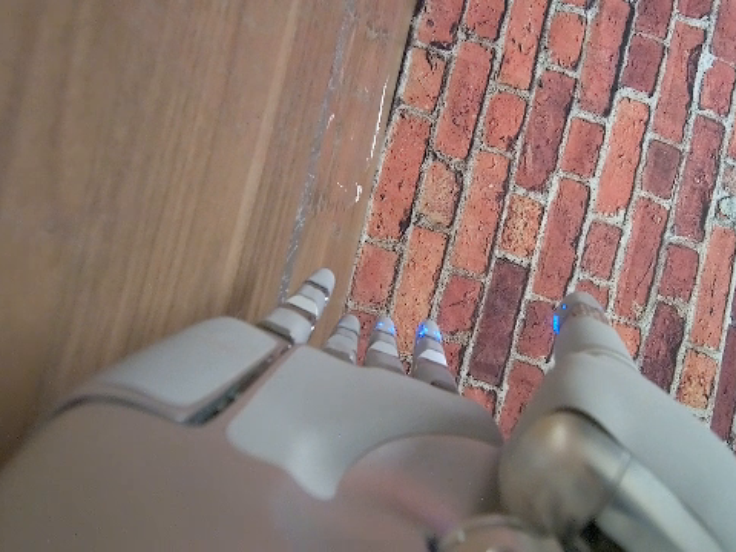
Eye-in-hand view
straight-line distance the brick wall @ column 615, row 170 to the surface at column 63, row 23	627 mm
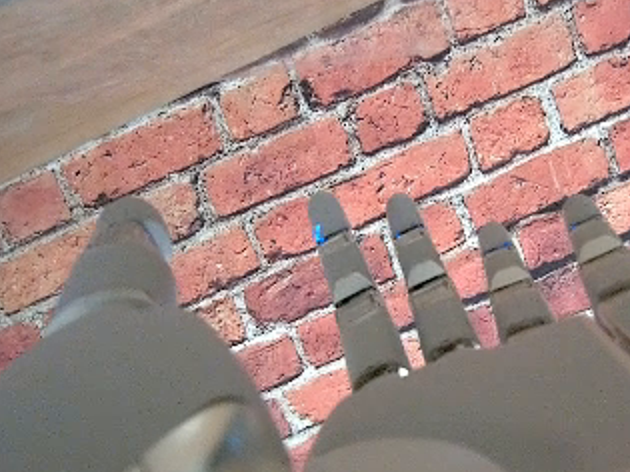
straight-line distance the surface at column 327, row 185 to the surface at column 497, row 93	224 mm
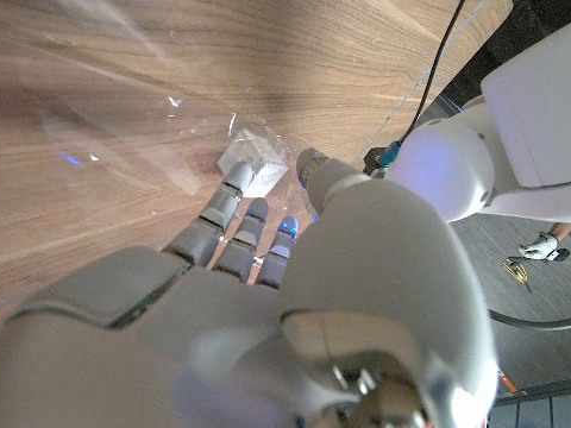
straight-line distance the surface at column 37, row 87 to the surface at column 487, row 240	2121 mm
